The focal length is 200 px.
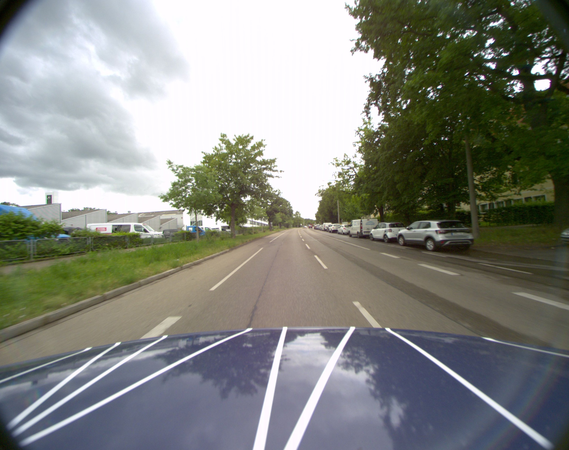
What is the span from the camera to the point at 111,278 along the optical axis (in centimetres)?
564

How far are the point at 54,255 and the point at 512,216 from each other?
34.8 metres

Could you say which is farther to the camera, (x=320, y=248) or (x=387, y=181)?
(x=387, y=181)

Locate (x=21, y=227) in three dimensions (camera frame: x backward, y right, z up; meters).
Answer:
(-8.64, -11.41, -0.02)

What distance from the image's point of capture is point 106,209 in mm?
48502

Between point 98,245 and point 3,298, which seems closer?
point 3,298

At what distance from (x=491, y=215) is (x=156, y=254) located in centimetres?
2831

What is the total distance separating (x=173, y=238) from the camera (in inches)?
760

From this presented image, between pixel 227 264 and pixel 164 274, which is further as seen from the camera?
pixel 227 264

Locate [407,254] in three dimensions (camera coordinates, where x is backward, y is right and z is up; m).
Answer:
(-10.34, 6.30, -1.43)

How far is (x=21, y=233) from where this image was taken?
8560 mm

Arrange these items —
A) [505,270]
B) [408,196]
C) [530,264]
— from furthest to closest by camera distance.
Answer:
[408,196] > [530,264] > [505,270]

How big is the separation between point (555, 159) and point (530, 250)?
4448mm

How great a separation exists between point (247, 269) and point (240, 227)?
118 ft

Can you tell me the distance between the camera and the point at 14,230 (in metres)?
8.35

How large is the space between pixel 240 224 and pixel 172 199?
35710 mm

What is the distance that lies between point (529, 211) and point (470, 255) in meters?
13.4

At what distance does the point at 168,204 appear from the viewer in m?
11.9

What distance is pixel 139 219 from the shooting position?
64212mm

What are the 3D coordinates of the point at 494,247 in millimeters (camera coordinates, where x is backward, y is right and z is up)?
(-9852, 10295, -999)

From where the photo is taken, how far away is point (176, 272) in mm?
7209

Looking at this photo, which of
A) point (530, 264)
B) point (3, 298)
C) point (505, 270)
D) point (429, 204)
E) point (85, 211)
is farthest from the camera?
point (85, 211)

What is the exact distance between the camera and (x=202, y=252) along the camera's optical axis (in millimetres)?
11454
